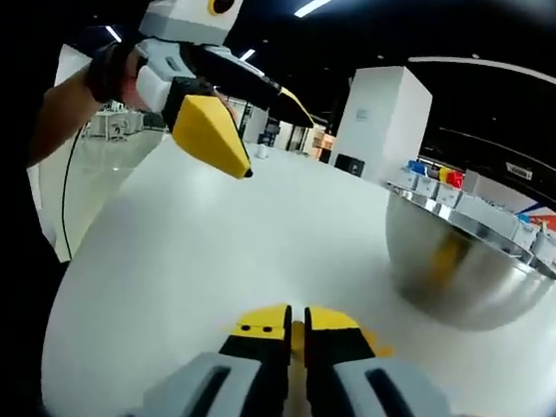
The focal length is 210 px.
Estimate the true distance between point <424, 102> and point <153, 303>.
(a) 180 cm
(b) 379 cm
b
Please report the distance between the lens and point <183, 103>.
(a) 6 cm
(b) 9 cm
b
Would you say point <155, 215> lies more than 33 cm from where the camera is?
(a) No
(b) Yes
a
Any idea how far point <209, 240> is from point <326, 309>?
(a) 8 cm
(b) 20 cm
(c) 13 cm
c
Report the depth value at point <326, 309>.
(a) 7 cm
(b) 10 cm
b
